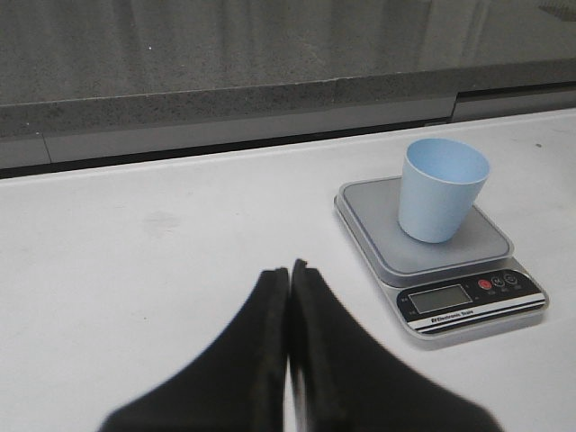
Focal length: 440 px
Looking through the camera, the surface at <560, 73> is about 28.2 in away.
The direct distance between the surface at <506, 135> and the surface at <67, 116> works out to 24.3 in.
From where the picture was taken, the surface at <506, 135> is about 27.0 in away.
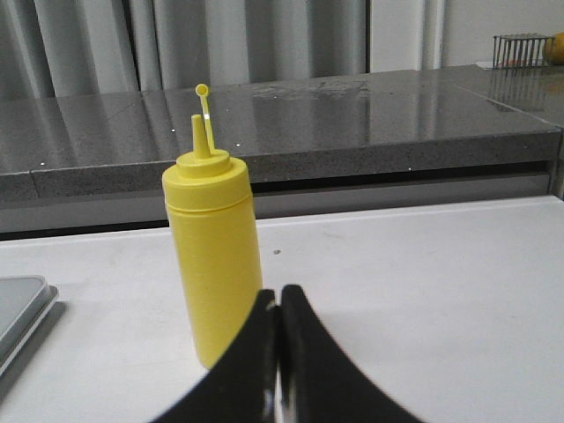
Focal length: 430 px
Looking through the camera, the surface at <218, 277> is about 12.2 in away.
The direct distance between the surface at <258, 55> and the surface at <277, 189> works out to 24.6 in.
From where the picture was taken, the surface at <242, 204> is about 11.9 in away.
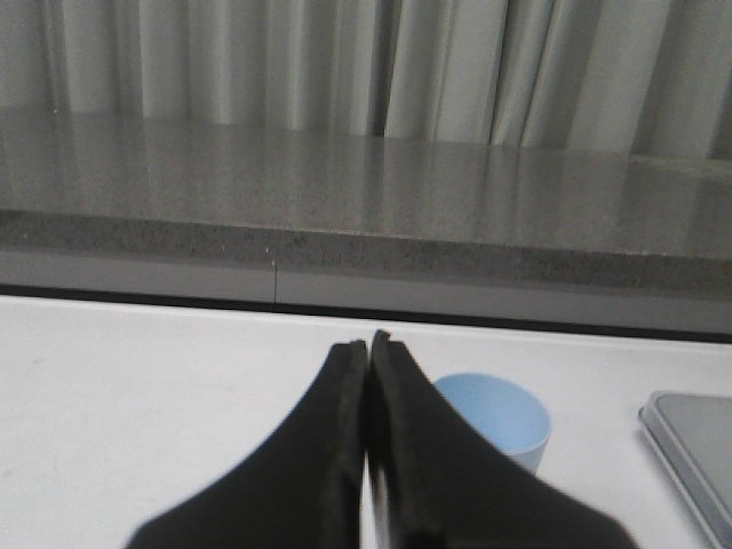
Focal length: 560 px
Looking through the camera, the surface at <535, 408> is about 13.6 in away.
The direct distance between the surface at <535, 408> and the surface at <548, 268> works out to 10.0 in.
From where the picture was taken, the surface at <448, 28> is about 42.5 in away.
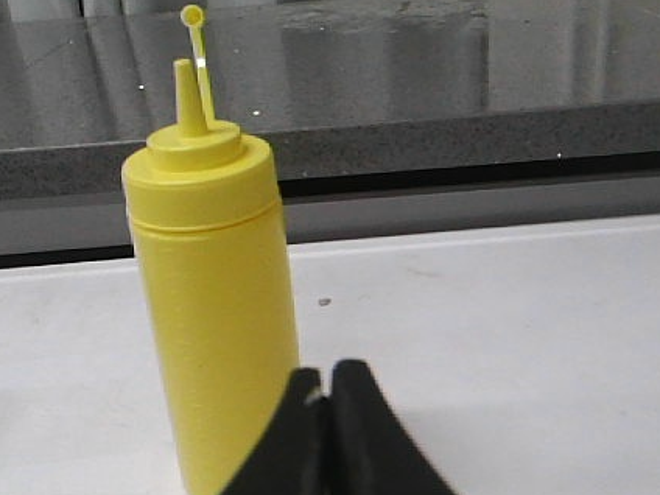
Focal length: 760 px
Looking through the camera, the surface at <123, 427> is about 16.5 in away.
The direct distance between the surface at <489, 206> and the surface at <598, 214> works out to 3.3 in.
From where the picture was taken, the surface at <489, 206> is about 23.7 in away.
